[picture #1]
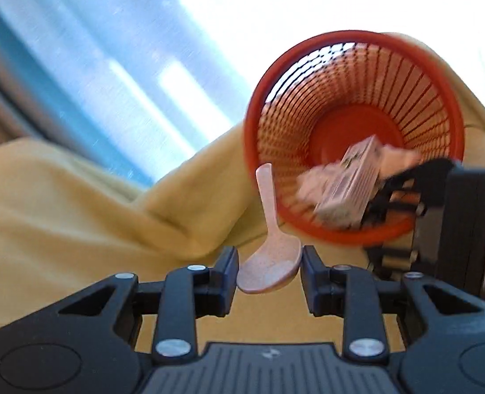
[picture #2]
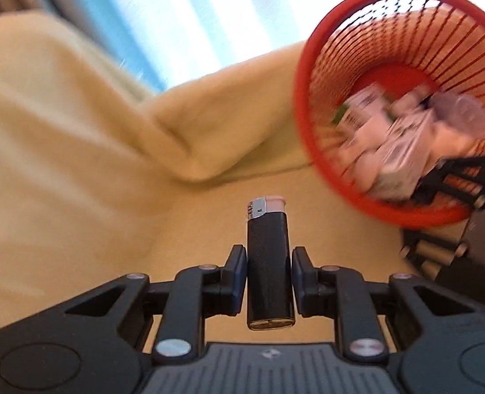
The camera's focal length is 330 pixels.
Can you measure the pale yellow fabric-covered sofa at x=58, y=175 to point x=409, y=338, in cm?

38.2 centimetres.

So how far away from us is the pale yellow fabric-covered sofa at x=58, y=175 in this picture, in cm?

34.7 centimetres.

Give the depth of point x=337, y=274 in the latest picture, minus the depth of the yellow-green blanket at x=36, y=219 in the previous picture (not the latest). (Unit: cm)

-29.0 centimetres.

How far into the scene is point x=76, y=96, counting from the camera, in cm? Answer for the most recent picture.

38.5 centimetres.

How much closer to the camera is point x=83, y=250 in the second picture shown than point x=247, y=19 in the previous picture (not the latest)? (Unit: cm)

16.8 centimetres.

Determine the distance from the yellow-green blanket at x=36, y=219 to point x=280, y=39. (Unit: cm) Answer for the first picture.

50.0 centimetres.

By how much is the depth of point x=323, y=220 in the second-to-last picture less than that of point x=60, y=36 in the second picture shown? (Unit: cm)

6.5 centimetres.

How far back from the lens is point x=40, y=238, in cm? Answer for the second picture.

30.8 centimetres.

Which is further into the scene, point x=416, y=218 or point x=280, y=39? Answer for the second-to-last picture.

Point x=280, y=39.

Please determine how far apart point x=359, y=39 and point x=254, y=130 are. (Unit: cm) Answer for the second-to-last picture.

13.3 centimetres.

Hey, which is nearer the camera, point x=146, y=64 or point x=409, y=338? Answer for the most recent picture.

Point x=409, y=338.

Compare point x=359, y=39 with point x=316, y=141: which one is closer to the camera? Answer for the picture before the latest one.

Point x=359, y=39.

